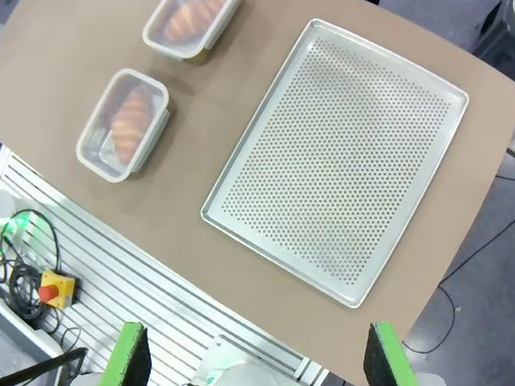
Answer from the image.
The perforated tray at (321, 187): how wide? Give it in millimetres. around 309 mm
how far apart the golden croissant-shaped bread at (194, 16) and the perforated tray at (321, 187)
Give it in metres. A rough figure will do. around 0.41 m
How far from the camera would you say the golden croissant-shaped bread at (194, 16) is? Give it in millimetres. around 674 mm
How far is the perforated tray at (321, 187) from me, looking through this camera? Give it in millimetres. around 621 mm
